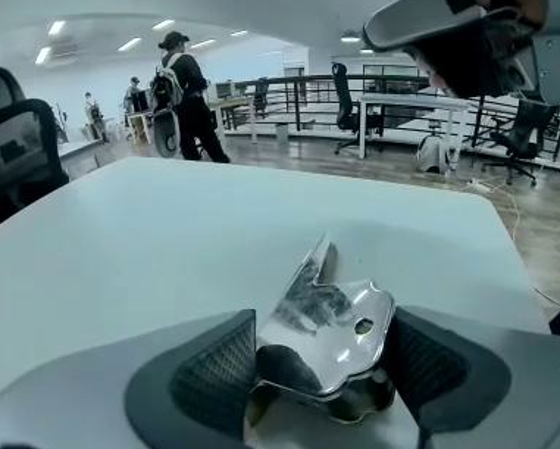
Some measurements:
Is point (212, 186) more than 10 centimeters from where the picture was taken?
Yes.

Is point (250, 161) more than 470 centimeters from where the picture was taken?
No.

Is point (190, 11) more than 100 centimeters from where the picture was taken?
Yes.

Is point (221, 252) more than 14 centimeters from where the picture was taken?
Yes.

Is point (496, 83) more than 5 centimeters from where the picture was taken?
Yes.

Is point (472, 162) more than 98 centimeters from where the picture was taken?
Yes.

